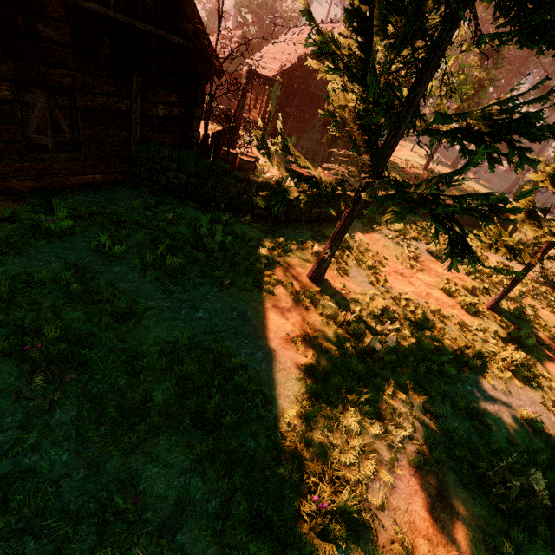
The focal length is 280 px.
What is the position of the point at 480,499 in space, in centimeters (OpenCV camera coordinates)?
(301, 330, 411)

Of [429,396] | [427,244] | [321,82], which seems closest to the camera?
[429,396]

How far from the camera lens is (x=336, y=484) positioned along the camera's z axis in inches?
136

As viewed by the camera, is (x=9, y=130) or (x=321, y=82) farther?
(x=321, y=82)

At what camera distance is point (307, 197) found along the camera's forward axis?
4.53 m

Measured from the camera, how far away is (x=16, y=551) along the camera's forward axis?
227 centimetres

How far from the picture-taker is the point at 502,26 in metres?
3.92

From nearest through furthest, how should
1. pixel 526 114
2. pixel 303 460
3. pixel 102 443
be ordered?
pixel 102 443 < pixel 303 460 < pixel 526 114

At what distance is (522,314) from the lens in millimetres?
9031

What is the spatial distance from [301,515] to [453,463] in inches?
111

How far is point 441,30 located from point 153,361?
5964 millimetres

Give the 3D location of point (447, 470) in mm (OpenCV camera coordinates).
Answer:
(2627, 2974, 4277)

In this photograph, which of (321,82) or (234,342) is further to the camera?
(321,82)

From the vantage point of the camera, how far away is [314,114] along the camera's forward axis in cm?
2153

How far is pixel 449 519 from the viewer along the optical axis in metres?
3.74

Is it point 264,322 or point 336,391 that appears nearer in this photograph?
point 336,391

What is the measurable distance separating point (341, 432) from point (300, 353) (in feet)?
4.59

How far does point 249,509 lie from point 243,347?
2.12m

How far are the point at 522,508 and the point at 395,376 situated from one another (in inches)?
93.5

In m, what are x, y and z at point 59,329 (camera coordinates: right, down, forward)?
(-2.81, 0.68, 3.57)

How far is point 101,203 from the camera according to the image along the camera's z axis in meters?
6.81

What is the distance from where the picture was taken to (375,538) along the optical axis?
3221mm

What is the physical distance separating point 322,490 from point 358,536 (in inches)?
26.9
